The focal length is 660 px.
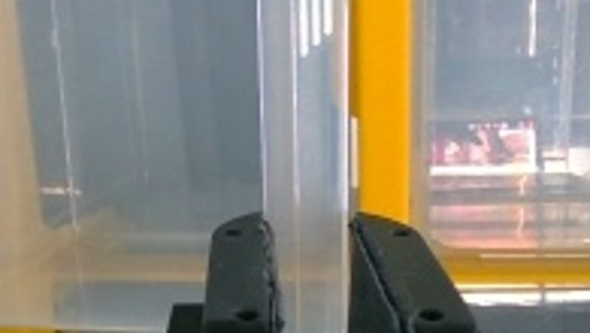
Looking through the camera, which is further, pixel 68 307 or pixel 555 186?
pixel 555 186

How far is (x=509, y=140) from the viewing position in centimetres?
16.4

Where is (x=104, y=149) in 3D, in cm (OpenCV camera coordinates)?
(-4.6, -0.4, 15.5)

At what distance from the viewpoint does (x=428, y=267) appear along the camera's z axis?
3.39 inches

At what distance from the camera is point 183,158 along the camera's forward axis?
0.152 meters

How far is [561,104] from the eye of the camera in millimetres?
161

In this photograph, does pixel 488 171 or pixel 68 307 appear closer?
pixel 68 307

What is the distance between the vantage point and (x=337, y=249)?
0.099 metres

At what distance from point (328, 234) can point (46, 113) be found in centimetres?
8.9

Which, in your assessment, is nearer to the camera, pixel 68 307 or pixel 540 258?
pixel 68 307

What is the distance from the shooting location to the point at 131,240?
0.507 ft

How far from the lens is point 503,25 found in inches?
6.29

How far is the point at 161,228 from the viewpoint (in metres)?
0.154

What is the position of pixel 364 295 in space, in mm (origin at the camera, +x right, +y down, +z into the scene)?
(9, 18, 90)

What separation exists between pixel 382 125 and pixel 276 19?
2.47 inches

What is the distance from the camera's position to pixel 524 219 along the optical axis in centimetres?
16.2

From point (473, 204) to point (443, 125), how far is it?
0.81 inches

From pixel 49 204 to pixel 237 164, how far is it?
0.164 feet

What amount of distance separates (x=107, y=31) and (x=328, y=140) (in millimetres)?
75

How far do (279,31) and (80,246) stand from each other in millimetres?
89

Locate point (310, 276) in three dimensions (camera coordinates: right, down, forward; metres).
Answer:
(0.002, 0.017, 0.099)
